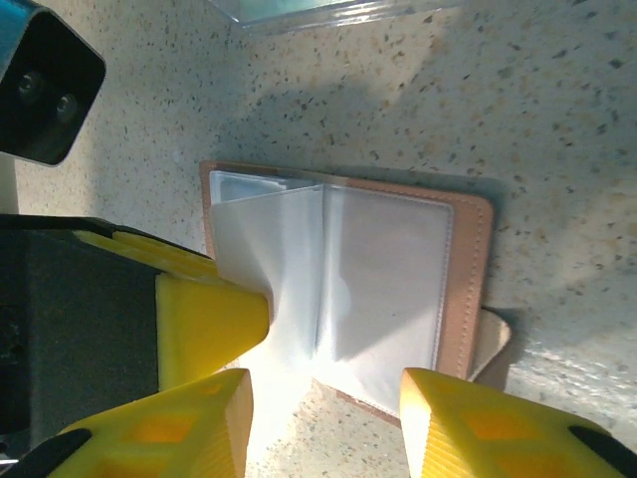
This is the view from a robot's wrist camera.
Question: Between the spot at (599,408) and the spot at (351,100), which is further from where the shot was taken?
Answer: The spot at (351,100).

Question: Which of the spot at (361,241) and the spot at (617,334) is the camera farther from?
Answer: The spot at (361,241).

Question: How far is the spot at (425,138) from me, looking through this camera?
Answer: 14 centimetres.

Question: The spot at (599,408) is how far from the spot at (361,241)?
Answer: 10 centimetres.

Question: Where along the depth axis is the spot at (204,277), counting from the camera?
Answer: 12 centimetres.

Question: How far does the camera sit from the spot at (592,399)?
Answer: 12 centimetres.

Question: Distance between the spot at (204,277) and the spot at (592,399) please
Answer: 13 centimetres.

